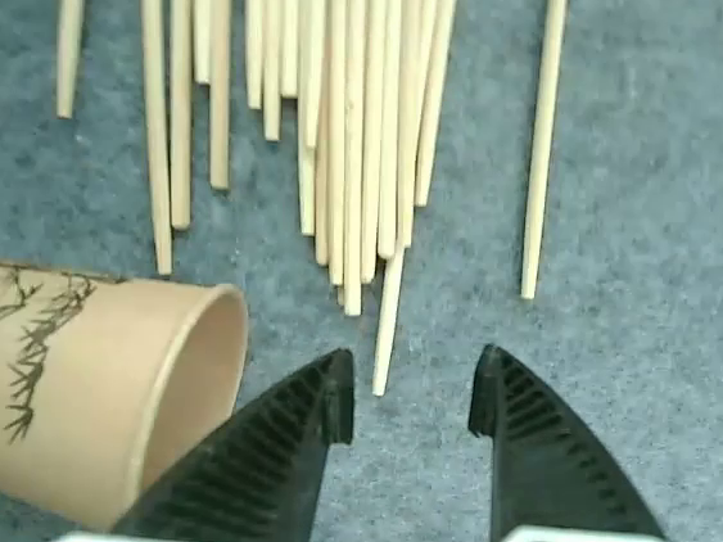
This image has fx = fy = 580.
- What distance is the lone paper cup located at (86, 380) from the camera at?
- 130 mm
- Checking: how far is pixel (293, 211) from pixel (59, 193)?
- 75 mm
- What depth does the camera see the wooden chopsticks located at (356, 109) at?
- 188 mm
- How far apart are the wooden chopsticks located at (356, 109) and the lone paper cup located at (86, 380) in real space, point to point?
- 112 mm
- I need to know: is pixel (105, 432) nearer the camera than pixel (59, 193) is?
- yes
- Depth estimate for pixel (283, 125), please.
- 192 mm
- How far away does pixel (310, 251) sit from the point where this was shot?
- 197 mm
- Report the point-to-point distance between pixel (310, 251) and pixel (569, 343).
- 97 mm
